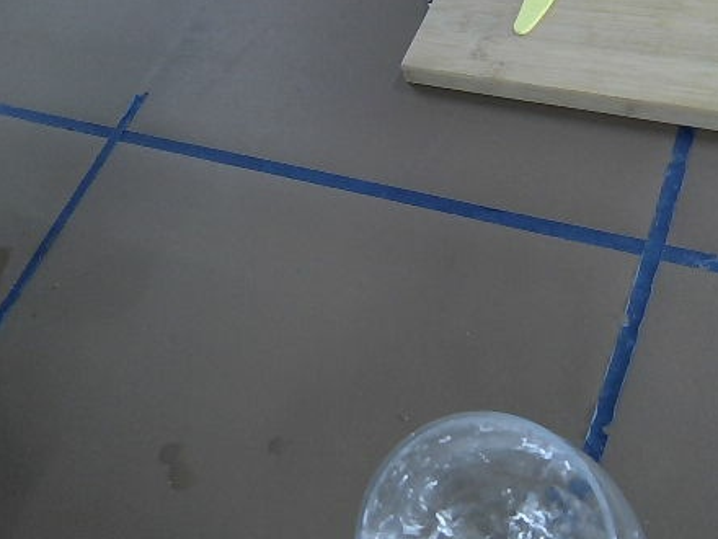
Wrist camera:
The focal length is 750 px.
Question: Find the distance between point column 216, row 106 and the camera.
A) 0.323m B) 0.565m
Answer: B)

Question: Is point column 170, row 534 nearer to the camera than point column 335, row 54, or the other way round?
A) point column 335, row 54 B) point column 170, row 534
Answer: B)

Question: the depth at point column 193, row 126?
A) 0.563m B) 0.796m C) 1.125m D) 0.399m
Answer: A)

Question: Depth comparison between point column 270, row 13 and point column 451, row 147: which is farther?
A) point column 270, row 13 B) point column 451, row 147
Answer: A)

Question: Is point column 666, row 173 in excess of 0.22m from the lens?
A) Yes B) No
Answer: A)

Question: Give me the direct distance from point column 170, row 534 to point column 451, row 147.
A) 0.147m B) 0.538m C) 0.281m
Answer: C)

